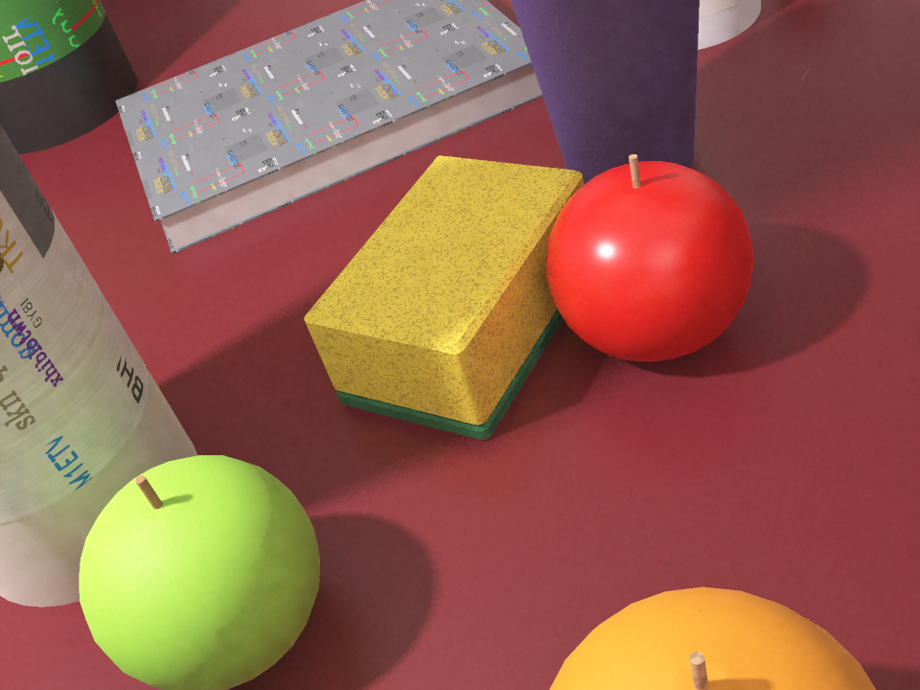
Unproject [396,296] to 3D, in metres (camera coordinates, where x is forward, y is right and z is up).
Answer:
(0.324, -0.020, 0.015)

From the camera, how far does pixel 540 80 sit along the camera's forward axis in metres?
0.380

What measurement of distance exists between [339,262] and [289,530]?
0.549ft

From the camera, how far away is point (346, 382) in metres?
0.342

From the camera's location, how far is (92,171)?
0.515 metres

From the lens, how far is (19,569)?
1.007ft

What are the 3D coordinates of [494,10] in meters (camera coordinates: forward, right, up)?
(0.501, 0.017, 0.159)

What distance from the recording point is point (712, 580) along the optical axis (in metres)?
0.274

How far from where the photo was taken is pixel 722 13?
0.458 meters

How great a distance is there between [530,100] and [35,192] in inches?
9.73

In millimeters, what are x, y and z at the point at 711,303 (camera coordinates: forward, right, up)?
(302, 72, 12)

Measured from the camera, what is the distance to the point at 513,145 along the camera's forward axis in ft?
1.463

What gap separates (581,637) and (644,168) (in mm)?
137

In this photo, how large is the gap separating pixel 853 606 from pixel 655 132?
0.605 ft

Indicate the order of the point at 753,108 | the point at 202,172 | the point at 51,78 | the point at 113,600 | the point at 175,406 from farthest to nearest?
the point at 51,78 → the point at 202,172 → the point at 753,108 → the point at 175,406 → the point at 113,600

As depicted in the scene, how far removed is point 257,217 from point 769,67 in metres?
0.225

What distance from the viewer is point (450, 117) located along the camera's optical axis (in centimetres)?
45.9

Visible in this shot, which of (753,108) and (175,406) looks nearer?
(175,406)

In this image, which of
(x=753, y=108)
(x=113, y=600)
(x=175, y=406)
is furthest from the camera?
(x=753, y=108)

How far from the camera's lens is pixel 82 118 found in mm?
542

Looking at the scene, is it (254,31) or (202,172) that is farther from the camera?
(254,31)

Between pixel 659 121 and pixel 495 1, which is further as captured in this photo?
pixel 495 1

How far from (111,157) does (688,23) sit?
298mm
